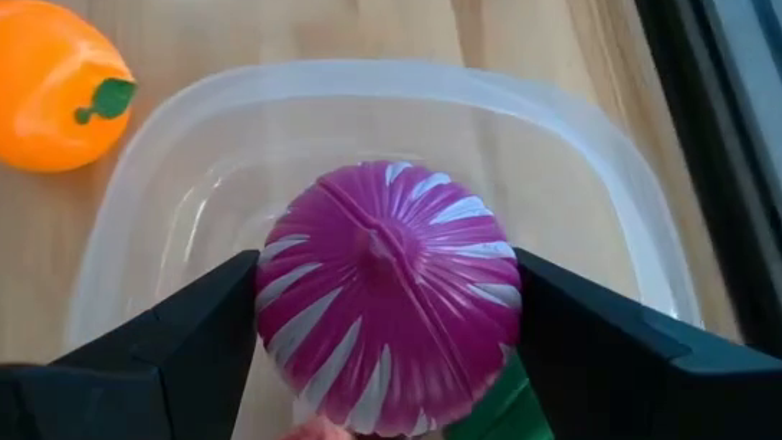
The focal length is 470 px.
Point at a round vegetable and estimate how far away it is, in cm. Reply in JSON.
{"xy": [387, 295], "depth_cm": 8.1}
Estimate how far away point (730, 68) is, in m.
0.21
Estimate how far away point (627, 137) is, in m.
0.20
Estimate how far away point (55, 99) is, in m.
0.14
